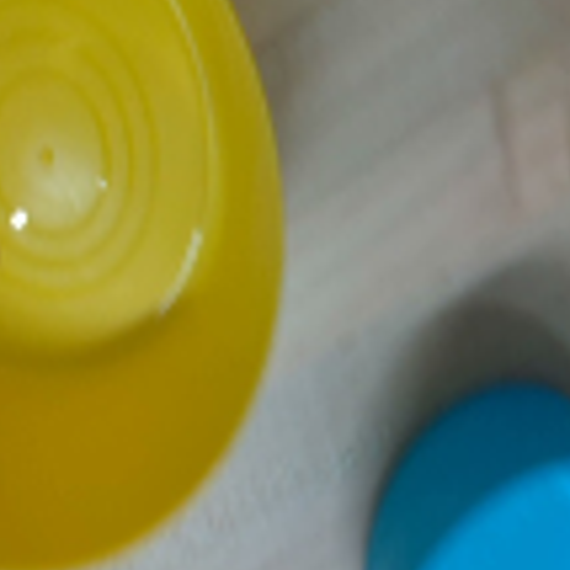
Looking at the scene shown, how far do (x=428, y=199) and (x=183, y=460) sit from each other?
0.328ft

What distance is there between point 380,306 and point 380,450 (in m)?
0.043

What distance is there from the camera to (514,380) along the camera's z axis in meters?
0.235

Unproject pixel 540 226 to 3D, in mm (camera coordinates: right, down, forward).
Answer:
(86, -15, 220)

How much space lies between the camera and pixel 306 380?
0.747 feet

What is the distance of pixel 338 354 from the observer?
226 mm

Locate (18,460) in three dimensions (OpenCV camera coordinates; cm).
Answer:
(-6.9, 3.4, 17.6)

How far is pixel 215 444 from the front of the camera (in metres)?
0.164

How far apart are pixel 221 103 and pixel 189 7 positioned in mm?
20

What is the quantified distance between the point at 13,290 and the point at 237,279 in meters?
0.067

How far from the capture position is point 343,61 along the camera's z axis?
0.193 meters

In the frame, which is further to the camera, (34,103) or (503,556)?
(503,556)

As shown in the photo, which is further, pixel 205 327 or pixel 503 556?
pixel 503 556

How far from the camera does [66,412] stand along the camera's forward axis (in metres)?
0.186

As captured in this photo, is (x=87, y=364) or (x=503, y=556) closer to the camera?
(x=87, y=364)

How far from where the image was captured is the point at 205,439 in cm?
16.7

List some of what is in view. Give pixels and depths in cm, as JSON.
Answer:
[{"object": "blue bowl", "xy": [514, 514], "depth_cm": 25.3}, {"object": "yellow bowl", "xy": [87, 263], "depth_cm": 19.6}]

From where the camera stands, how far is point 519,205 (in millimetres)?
216
